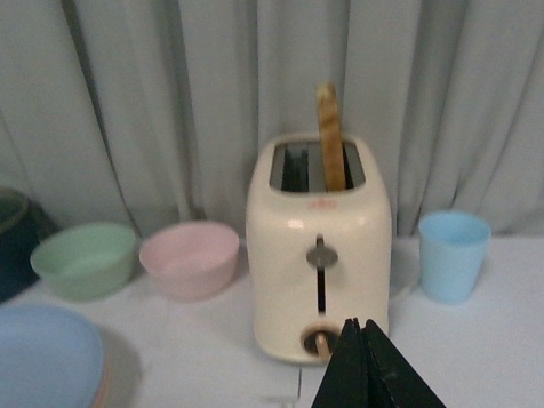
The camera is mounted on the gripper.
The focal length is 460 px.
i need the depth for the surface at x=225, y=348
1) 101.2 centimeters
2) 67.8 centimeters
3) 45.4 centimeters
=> 3) 45.4 centimeters
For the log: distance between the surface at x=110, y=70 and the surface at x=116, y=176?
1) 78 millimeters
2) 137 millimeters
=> 2) 137 millimeters
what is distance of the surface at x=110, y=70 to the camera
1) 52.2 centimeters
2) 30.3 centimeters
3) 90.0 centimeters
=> 1) 52.2 centimeters
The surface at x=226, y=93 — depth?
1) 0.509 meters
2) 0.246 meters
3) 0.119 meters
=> 1) 0.509 meters
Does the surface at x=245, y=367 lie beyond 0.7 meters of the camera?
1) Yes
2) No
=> 2) No
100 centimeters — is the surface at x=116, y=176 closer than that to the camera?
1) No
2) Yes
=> 2) Yes
